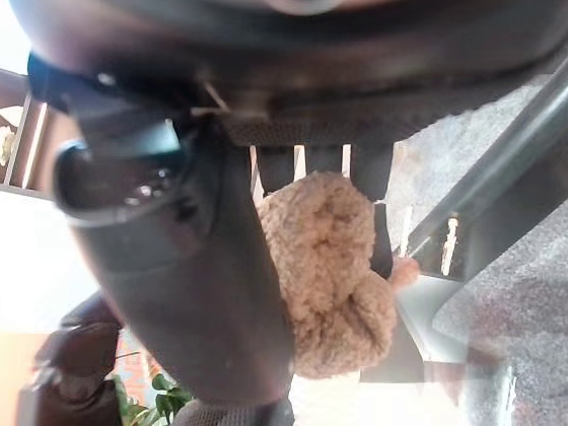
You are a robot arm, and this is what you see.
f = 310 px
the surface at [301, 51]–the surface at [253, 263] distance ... 4.4 centimeters
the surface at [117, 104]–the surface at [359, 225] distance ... 6.3 centimeters
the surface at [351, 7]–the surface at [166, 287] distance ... 5.8 centimeters
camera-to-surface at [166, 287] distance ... 6.3 centimeters
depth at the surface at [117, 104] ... 5.4 centimeters
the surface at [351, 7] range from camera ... 4.3 centimeters
